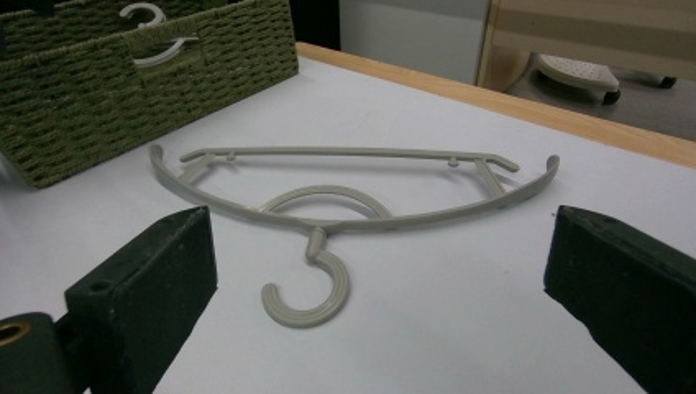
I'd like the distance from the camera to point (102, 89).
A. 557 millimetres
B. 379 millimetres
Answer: B
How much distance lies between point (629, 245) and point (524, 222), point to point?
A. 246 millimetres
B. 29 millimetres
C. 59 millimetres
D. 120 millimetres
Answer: A
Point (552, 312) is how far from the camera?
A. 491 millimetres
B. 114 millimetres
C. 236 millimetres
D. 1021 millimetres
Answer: C
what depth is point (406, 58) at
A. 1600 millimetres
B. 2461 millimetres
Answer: A
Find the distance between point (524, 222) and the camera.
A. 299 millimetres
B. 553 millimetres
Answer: A
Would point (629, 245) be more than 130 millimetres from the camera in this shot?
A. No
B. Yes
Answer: A
